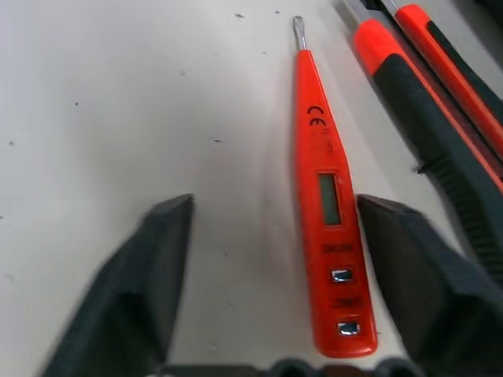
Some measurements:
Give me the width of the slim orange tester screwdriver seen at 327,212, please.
~1.6 cm
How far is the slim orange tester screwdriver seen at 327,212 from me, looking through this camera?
~9.4 cm
